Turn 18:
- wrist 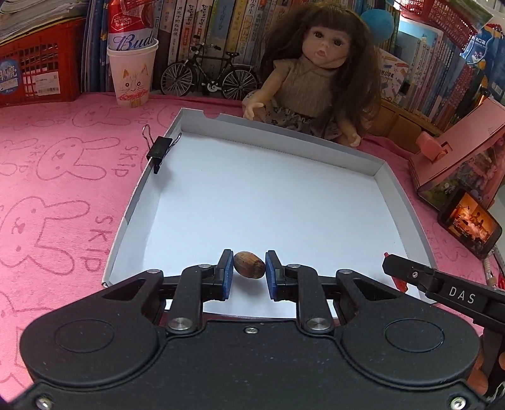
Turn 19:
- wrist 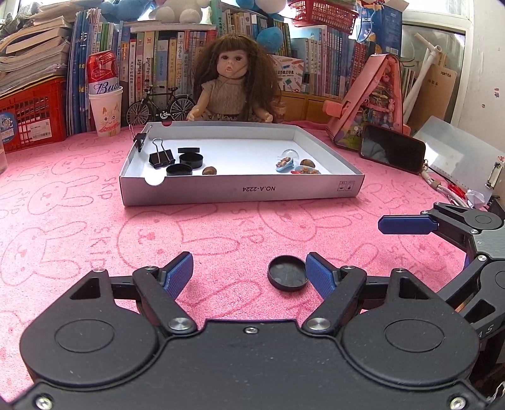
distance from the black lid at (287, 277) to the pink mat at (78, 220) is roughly 21.2 centimeters
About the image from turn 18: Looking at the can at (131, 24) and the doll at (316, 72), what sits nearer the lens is the can.
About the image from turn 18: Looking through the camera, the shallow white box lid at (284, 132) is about 29.1 centimeters away.
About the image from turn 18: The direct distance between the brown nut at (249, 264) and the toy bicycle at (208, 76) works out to 34.0 centimeters.
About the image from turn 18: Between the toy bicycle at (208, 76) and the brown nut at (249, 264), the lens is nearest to the brown nut.
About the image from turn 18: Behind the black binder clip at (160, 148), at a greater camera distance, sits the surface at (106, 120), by 7.4 centimeters.
